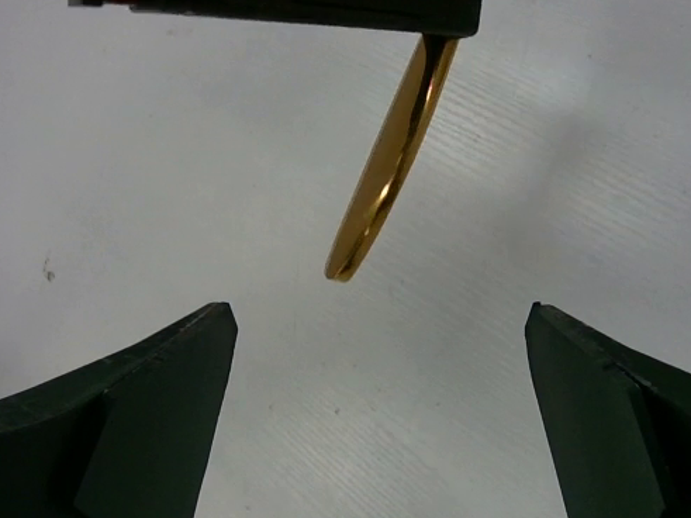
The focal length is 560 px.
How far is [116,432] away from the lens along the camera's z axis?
89 mm

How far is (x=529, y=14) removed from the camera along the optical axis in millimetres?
275

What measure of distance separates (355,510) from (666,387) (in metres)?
0.224

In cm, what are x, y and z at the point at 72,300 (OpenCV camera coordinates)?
(-18.1, 2.7, 37.9)

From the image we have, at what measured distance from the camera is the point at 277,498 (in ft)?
0.967

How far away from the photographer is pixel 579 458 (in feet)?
0.348

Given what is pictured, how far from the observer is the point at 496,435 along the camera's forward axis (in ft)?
0.832

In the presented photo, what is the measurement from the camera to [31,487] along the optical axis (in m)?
0.069

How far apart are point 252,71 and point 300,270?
13.3 centimetres

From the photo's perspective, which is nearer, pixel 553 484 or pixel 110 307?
pixel 553 484

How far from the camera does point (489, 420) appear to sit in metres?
0.256

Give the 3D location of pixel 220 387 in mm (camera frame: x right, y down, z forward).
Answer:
(-31, 32, 140)

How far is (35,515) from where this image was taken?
7.0 cm

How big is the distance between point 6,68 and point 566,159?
0.435m

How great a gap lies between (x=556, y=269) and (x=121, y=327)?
0.263 meters

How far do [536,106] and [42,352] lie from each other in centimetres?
34.7

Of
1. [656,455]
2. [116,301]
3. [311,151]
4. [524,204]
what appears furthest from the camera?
[116,301]

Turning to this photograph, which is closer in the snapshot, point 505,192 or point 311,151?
point 505,192

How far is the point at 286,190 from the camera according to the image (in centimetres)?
32.1

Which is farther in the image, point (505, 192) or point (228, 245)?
point (228, 245)

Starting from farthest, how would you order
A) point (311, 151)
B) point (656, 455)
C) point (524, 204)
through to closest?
point (311, 151) > point (524, 204) > point (656, 455)

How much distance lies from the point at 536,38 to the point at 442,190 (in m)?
0.091

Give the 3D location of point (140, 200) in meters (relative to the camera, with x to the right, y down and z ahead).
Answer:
(-0.133, -0.038, 0.367)
